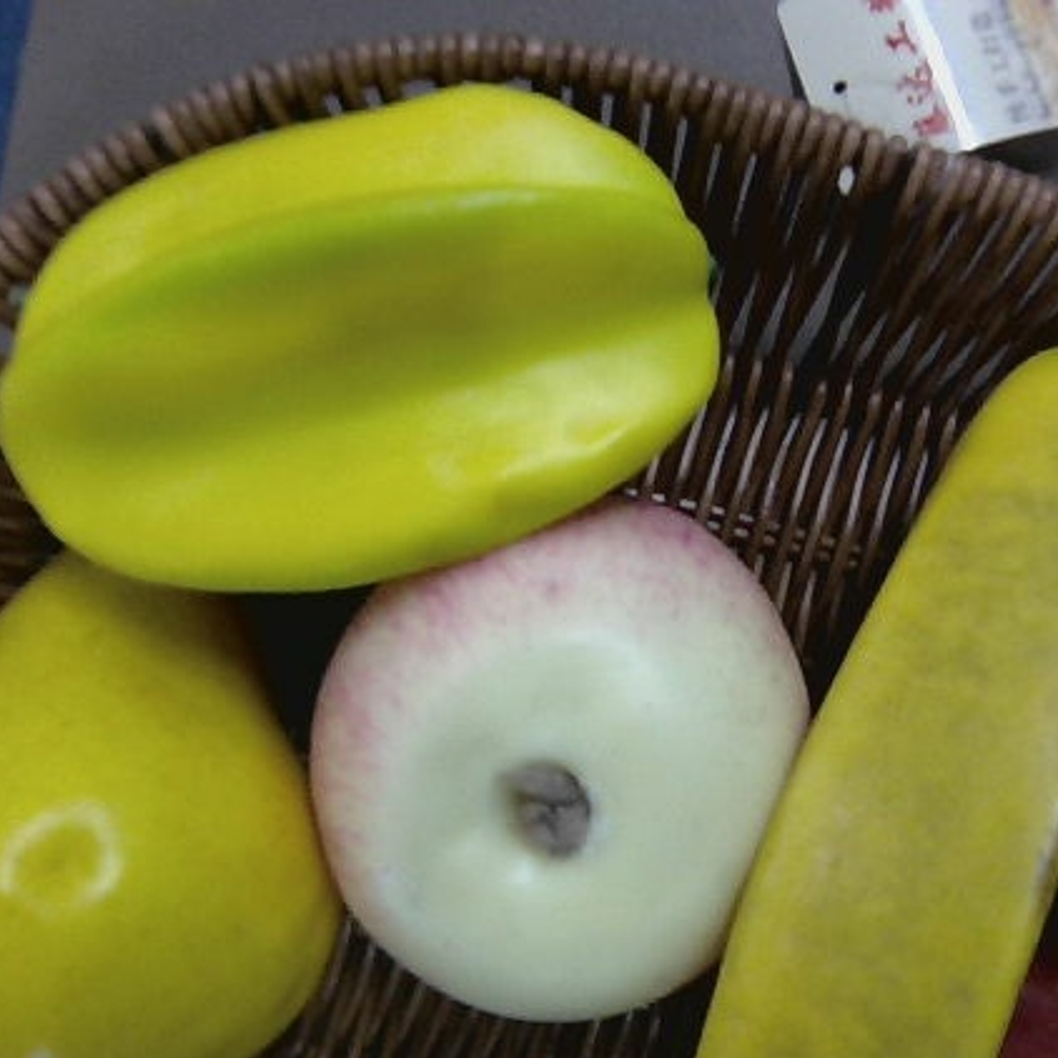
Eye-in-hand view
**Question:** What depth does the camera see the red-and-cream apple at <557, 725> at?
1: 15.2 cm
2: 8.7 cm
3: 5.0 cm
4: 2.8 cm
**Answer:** 1

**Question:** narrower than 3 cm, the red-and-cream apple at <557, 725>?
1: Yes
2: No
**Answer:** 2

